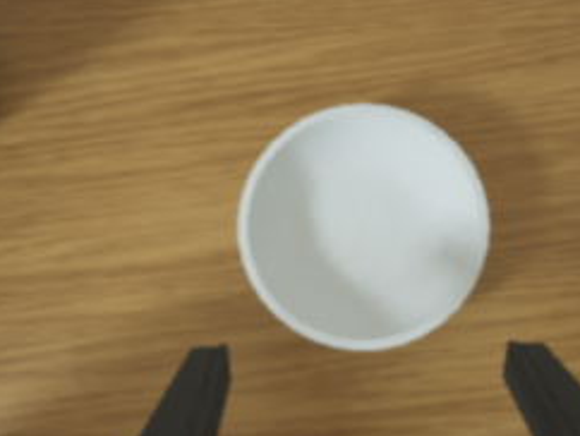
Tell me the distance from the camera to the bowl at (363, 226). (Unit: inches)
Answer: 7 in
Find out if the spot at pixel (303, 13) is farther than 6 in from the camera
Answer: yes
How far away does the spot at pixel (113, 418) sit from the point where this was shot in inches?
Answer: 8 in
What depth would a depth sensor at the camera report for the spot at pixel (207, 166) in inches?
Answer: 8 in
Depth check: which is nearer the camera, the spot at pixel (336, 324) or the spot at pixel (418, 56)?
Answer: the spot at pixel (336, 324)
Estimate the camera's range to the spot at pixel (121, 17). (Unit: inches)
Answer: 9 in
